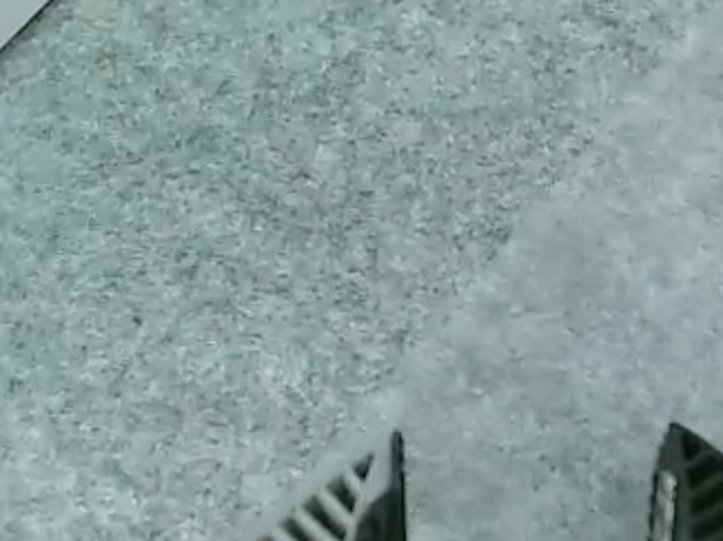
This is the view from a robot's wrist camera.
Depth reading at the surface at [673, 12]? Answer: approximately 25.0 centimetres
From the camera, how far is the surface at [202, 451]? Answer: approximately 22.2 centimetres
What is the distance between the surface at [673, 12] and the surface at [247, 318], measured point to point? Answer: approximately 13.1 centimetres
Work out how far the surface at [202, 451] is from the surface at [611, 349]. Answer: approximately 9.2 centimetres
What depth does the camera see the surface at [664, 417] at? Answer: approximately 20.8 centimetres
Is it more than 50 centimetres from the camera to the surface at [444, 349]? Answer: nope
